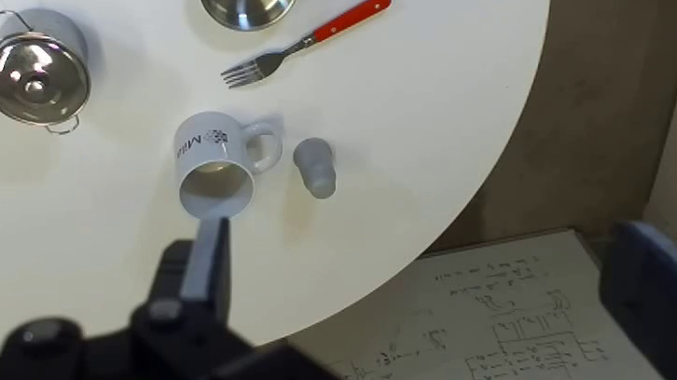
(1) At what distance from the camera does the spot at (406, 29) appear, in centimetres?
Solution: about 72.9 centimetres
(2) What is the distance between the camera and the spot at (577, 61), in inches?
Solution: about 65.0 inches
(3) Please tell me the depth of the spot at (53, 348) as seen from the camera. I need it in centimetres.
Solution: about 10.3 centimetres
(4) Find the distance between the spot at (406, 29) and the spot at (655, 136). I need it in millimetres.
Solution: about 1341 millimetres
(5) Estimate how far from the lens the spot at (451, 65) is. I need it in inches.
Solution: about 30.2 inches
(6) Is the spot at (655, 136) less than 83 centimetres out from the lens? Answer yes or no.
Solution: no
